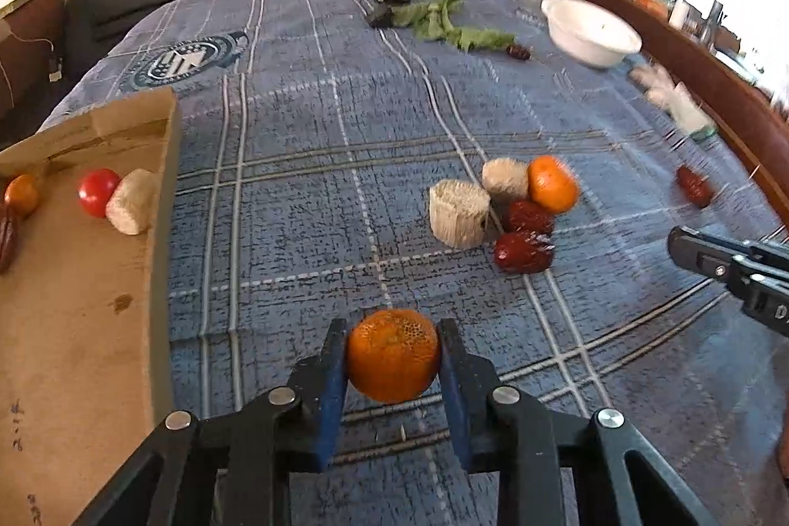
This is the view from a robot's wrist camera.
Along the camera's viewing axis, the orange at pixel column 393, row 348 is 10.5 cm out.
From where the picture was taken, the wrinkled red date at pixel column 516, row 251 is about 16.0 cm away.
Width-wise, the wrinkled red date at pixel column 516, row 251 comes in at 2.1 cm.
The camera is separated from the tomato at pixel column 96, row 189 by 14.6 cm.
